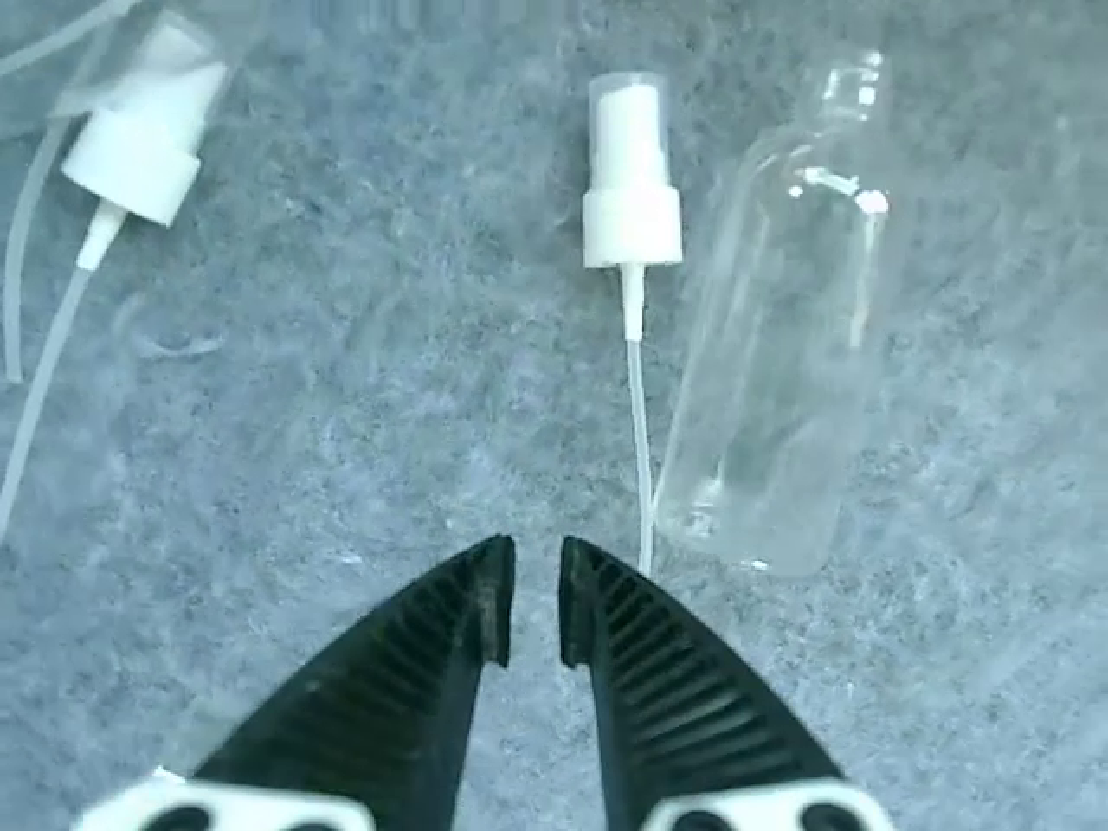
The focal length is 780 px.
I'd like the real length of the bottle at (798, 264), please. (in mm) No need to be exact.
131
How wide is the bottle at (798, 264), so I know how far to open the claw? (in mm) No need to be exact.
48
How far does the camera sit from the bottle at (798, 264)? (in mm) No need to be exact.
199
